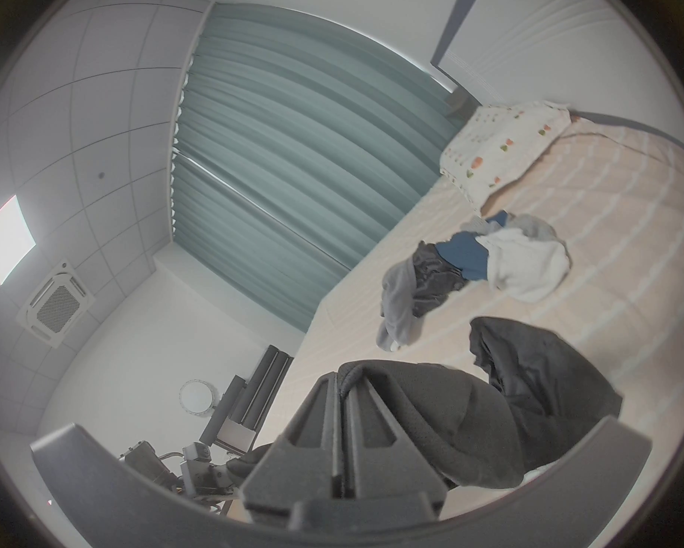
depth to point (x=214, y=351) (meters) = 2.4
point (x=205, y=129) camera range (meters) = 1.3
point (x=367, y=209) camera depth (meters) = 1.6
point (x=363, y=315) observed depth (meters) = 0.8
